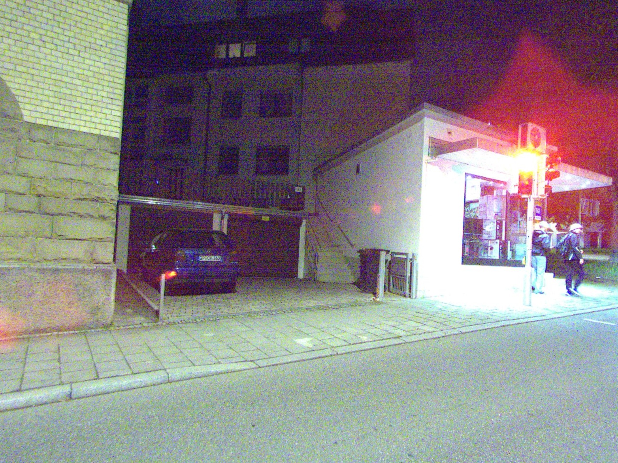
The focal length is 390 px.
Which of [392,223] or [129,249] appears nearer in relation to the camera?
[392,223]

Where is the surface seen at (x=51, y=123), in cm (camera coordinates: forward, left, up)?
(512, 349, 140)

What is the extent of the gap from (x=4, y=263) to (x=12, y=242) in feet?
0.87

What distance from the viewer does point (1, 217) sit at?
15.7 ft

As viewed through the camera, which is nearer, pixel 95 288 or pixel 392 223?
pixel 95 288

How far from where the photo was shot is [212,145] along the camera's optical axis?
750 inches

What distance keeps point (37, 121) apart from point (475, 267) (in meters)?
9.73

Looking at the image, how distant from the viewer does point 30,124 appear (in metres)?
4.97

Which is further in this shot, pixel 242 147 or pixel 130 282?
pixel 242 147

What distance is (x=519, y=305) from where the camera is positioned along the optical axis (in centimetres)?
843

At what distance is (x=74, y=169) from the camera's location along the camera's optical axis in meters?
5.23

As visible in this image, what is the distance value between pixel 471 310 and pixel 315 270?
5.62 meters

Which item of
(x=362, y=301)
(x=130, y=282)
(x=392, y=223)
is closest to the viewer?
(x=362, y=301)

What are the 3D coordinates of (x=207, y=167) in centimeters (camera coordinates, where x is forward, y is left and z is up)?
(1904, 502, 306)

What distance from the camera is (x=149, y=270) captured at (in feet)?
29.4

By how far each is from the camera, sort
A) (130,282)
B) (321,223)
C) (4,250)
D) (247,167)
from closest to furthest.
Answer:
(4,250) → (130,282) → (321,223) → (247,167)

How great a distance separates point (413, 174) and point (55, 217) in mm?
7293

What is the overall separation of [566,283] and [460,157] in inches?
164

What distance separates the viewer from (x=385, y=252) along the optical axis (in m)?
10.4

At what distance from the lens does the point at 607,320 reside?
7.44 meters

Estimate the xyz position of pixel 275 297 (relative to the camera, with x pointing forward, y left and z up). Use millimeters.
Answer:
(8070, 697, -1331)

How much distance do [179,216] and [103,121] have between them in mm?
6990

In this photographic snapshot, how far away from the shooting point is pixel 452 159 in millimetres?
9699
